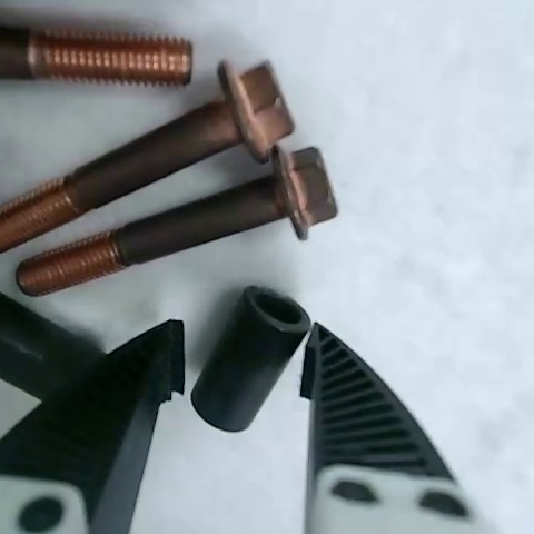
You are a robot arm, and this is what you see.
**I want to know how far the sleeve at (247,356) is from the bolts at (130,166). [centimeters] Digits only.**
4.9

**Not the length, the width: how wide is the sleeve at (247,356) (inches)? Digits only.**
0.6

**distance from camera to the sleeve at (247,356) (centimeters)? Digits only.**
11.4

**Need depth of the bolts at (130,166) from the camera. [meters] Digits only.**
0.096

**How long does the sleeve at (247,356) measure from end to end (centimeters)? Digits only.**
3.6

